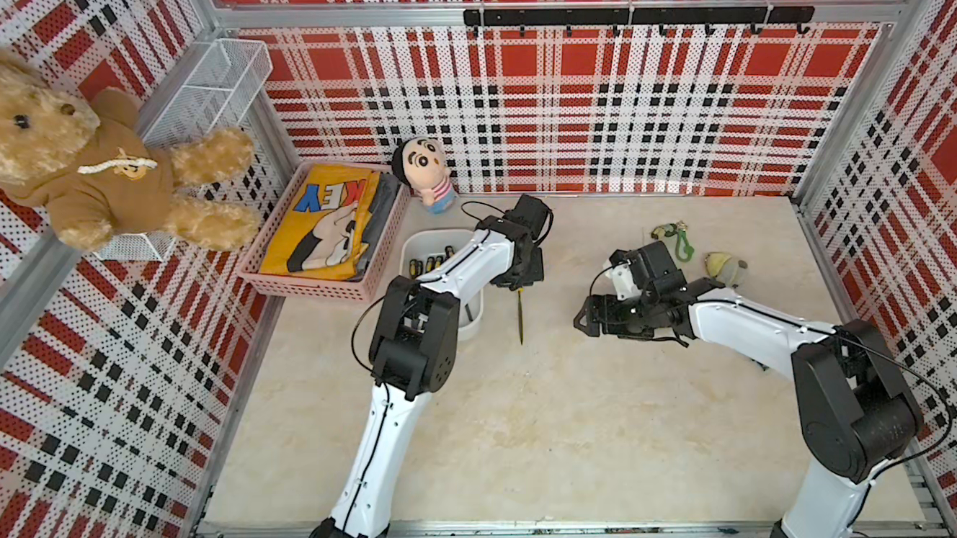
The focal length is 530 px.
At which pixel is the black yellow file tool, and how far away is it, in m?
(519, 303), 1.047 m
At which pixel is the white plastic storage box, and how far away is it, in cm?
(418, 243), 107.9 cm
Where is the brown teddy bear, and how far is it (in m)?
(101, 173), 0.560 m
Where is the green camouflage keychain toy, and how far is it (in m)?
(659, 232), 1.155 m
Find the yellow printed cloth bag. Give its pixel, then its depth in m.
(326, 224), 1.091 m
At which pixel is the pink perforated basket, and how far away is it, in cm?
(318, 229), 108.6 cm
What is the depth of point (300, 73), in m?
1.031
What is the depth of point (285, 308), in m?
1.053
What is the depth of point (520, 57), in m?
1.014
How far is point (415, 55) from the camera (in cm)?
100.2
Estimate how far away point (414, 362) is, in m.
0.639
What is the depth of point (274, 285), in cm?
103.9
